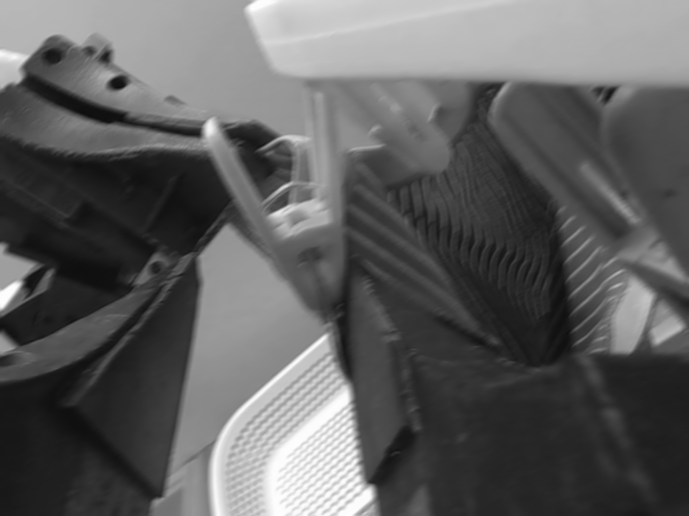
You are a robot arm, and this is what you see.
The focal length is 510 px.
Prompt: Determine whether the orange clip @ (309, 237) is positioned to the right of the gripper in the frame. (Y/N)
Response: Y

